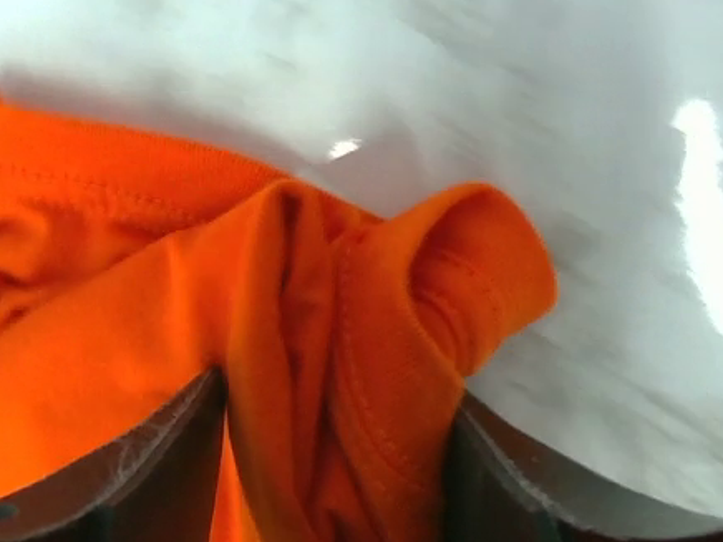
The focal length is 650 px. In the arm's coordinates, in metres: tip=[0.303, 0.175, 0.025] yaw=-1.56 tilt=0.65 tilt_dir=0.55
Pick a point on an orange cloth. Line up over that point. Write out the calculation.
Orange cloth: at (45, 271)
Going straight down, the gripper lands at: (323, 388)
Error right in the picture ≈ -0.071 m
Error up in the picture ≈ 0.024 m
Picture right, in the arm's axes = (cos(yaw), sin(yaw)) = (cos(-1.56), sin(-1.56)) = (0.011, -1.000)
Picture up, in the arm's axes = (-sin(yaw), cos(yaw)) = (1.000, 0.011)
Move = error right × picture right + error up × picture up = -0.071 × (0.011, -1.000) + 0.024 × (1.000, 0.011) = (0.023, 0.071) m
Target = tip + move = (0.303, 0.175) + (0.023, 0.071) = (0.326, 0.246) m
Distance to move = √(0.023² + 0.071²) = 0.075 m
Lined up before moving (within 0.02 m)? 0.075 ≥ 0.02, so no
